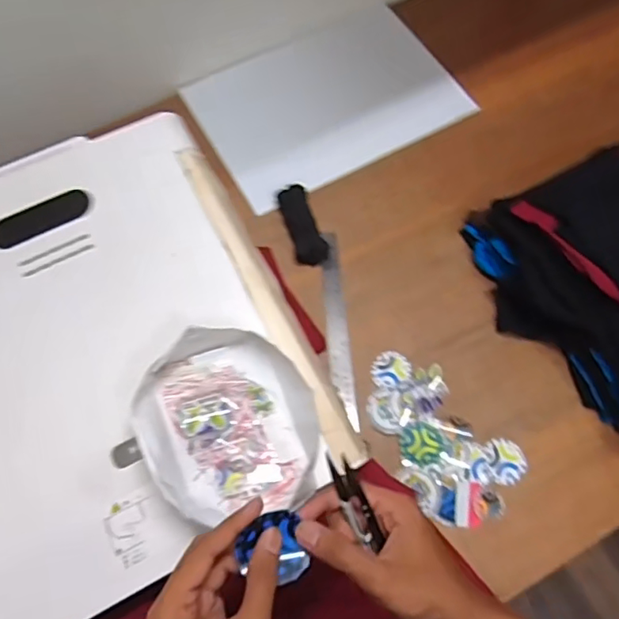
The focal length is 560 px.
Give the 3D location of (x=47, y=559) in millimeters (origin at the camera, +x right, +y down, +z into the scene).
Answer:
(-259, 246, 552)

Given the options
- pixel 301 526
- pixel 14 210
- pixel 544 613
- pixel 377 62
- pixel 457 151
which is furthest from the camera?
pixel 544 613

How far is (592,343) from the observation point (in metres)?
0.701

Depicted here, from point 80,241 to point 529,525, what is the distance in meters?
0.646

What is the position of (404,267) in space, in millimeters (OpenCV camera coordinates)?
(141, -63, 835)

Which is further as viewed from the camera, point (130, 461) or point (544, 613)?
point (544, 613)

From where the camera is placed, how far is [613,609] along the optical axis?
1333 millimetres

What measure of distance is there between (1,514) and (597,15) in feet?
3.946

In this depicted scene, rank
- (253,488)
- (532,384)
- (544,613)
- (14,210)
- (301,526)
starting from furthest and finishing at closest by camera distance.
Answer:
(544,613) > (532,384) > (14,210) > (253,488) > (301,526)

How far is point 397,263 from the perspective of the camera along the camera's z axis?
84.1cm

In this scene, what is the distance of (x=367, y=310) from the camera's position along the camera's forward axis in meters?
0.819

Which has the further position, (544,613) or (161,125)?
(544,613)

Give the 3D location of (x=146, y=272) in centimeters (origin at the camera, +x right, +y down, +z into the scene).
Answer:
(-19.3, -4.3, 66.2)

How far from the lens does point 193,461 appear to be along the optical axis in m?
0.550

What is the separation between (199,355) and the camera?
1.925 ft

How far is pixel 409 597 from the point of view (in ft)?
1.221

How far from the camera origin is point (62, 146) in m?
0.719

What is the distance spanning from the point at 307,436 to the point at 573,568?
3.750ft

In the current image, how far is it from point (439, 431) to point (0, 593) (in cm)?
51.1

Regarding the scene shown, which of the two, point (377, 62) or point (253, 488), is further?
point (377, 62)

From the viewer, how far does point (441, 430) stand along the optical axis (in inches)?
28.53

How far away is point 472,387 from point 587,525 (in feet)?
0.702

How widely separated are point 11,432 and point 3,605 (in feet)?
0.534
